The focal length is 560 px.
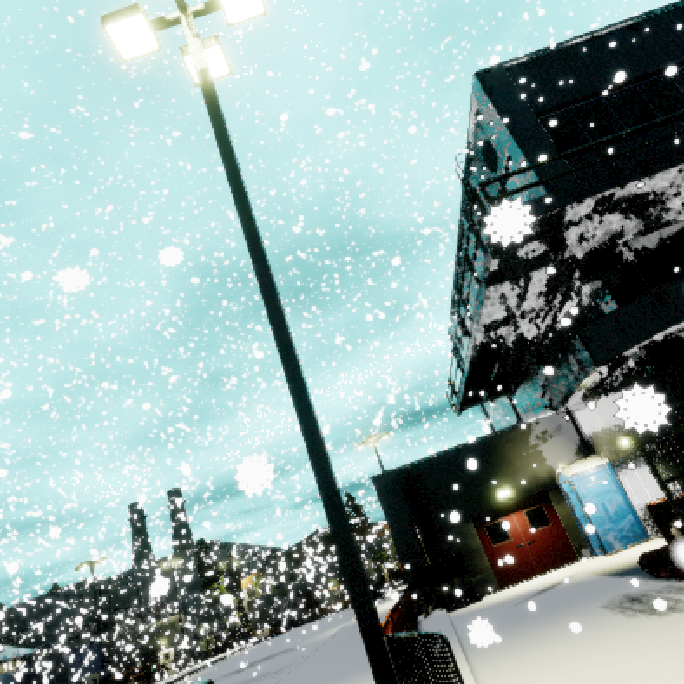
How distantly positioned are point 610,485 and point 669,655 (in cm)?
1404

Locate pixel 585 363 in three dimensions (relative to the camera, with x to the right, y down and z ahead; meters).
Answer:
(6.65, 0.53, 15.18)

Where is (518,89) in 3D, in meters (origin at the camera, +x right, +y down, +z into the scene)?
(5.79, -8.37, 17.66)

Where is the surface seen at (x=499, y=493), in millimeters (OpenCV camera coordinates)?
(5824, 5536, 21038)

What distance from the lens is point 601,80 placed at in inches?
691

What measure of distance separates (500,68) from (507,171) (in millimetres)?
3416

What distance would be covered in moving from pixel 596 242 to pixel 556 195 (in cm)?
351

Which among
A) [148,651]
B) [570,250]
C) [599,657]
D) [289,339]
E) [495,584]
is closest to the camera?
[289,339]

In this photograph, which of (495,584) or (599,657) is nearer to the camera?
(599,657)

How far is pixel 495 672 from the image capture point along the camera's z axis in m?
8.35

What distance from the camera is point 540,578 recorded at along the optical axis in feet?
62.3

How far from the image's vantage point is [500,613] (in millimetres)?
14301

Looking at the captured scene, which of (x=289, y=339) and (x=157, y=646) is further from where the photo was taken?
(x=157, y=646)

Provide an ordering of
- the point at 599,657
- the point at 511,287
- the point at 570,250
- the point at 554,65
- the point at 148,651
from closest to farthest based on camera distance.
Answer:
the point at 599,657 → the point at 570,250 → the point at 511,287 → the point at 554,65 → the point at 148,651

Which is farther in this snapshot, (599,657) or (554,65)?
(554,65)

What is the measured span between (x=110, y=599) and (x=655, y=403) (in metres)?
68.3

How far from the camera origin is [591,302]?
16668 millimetres

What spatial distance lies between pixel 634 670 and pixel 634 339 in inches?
373

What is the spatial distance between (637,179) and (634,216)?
2.87 meters

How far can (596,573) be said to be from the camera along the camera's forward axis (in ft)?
49.4

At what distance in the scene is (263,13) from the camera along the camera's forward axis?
8.59 meters

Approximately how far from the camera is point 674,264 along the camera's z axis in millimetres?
15039

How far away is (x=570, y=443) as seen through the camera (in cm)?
2149
